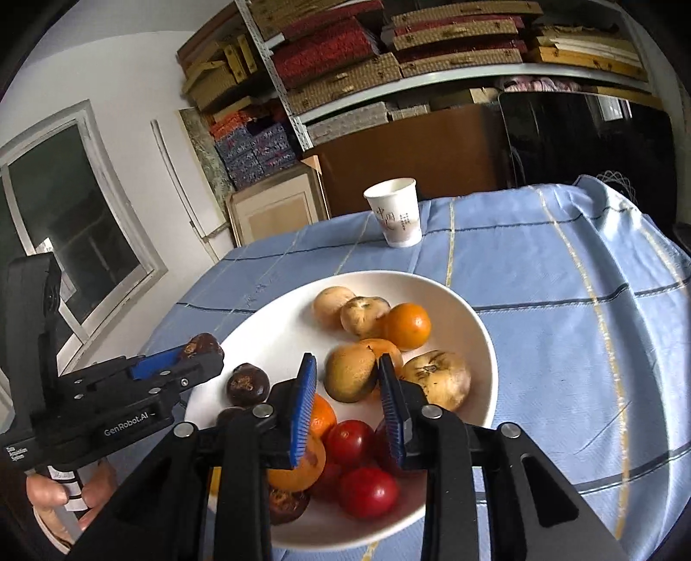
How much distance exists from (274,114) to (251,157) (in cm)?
30.7

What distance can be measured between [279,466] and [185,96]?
1961 mm

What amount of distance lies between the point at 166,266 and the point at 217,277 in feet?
3.053

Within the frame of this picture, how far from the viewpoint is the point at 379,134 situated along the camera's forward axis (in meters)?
1.003

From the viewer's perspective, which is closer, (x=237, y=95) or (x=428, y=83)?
(x=428, y=83)

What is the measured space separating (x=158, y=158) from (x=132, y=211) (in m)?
0.339

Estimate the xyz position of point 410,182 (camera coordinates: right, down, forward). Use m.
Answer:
(0.088, -0.156, 0.340)

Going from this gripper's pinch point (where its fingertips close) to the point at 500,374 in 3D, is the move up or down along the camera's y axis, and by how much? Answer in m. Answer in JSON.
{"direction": "down", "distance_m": 0.023}

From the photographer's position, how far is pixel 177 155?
1137mm

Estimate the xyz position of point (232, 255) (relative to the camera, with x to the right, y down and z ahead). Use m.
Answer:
(-0.285, -0.098, 0.616)

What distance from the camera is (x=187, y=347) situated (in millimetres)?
175

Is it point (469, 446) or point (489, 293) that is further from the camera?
point (489, 293)

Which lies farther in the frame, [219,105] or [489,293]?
[219,105]

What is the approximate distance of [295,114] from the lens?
1.052 meters

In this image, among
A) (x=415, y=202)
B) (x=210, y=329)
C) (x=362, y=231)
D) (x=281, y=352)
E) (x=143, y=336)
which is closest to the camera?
(x=281, y=352)

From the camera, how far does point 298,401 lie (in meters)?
0.087

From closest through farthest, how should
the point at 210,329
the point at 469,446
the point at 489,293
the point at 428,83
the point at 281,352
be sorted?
the point at 469,446 < the point at 489,293 < the point at 281,352 < the point at 210,329 < the point at 428,83

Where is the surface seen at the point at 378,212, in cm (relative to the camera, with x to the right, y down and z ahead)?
(4.2, -11.0, 34.4)

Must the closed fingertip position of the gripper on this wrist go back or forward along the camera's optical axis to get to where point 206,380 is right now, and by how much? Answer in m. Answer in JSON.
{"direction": "forward", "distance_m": 0.028}

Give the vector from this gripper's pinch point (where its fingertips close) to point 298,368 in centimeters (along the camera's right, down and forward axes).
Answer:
(-4.8, 3.4, 11.6)

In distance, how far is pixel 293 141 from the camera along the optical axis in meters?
1.219

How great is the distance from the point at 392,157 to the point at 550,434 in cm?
115.2

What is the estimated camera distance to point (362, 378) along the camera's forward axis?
0.372 feet

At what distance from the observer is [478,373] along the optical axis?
0.148m

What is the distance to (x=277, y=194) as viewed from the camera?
4.188 ft

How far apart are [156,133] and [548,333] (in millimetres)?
1750

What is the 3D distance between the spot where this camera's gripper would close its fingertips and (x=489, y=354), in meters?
0.091
